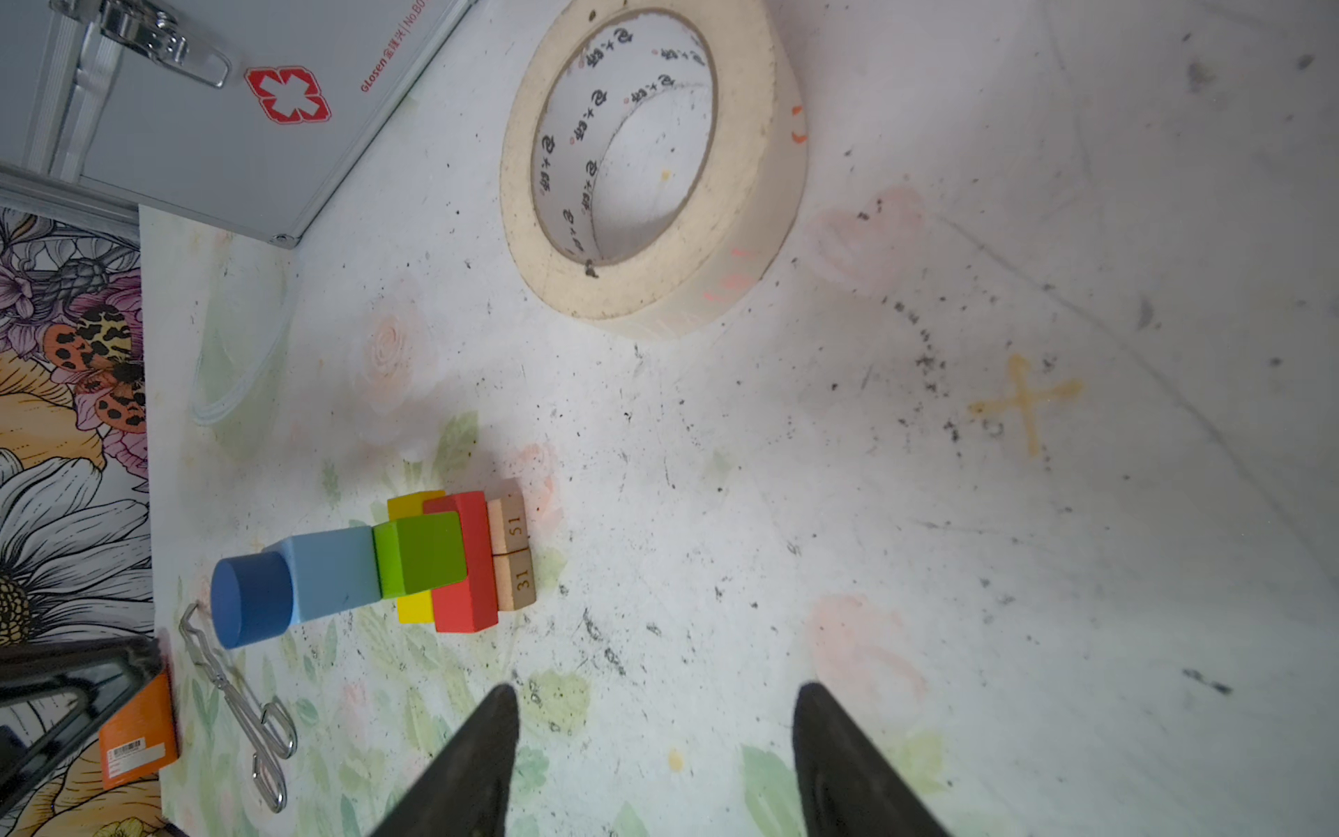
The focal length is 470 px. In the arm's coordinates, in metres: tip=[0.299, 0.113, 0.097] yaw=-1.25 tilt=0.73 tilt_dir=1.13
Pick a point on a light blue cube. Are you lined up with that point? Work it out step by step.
Light blue cube: at (332, 559)
Spot straight below the gripper: (785, 595)
Offset right in the image: about -0.156 m
Offset up in the image: about 0.010 m
Image right, in the arm's axes = (cos(yaw), sin(yaw)) = (cos(-1.25), sin(-1.25)) = (0.315, -0.949)
Image up, in the arm's axes = (-sin(yaw), cos(yaw)) = (0.949, 0.315)
Move = offset right * image right + offset up * image up = -0.156 * (0.315, -0.949) + 0.010 * (0.949, 0.315) = (-0.040, 0.151) m
Target = tip + move = (0.299, 0.113) + (-0.040, 0.151) = (0.259, 0.264) m
Distance to move = sqrt((-0.040)^2 + 0.151^2) = 0.156 m
Lined up (within 0.02 m)? 0.156 >= 0.02, so no
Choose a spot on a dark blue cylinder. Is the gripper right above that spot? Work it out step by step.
Dark blue cylinder: at (253, 582)
Spot straight below the gripper: (785, 595)
Offset right in the image: about -0.159 m
Offset up in the image: about 0.006 m
Image right, in the arm's axes = (cos(yaw), sin(yaw)) = (cos(-1.25), sin(-1.25)) = (0.315, -0.949)
Image up, in the arm's axes = (-sin(yaw), cos(yaw)) = (0.949, 0.315)
Move = offset right * image right + offset up * image up = -0.159 * (0.315, -0.949) + 0.006 * (0.949, 0.315) = (-0.044, 0.153) m
Target = tip + move = (0.299, 0.113) + (-0.044, 0.153) = (0.255, 0.266) m
Distance to move = sqrt((-0.044)^2 + 0.153^2) = 0.159 m
Lined up (within 0.02 m)? 0.159 >= 0.02, so no
